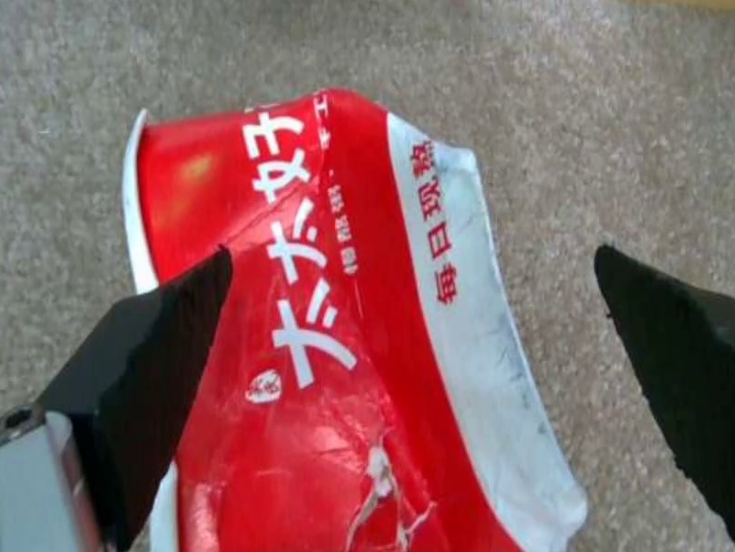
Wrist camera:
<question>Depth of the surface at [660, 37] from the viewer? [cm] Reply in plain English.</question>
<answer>26.3 centimetres from the camera.</answer>
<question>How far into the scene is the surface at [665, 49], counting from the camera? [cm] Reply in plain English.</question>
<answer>26.0 centimetres, roughly.</answer>
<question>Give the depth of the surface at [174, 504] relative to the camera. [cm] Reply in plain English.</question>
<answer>Roughly 11.9 centimetres.</answer>
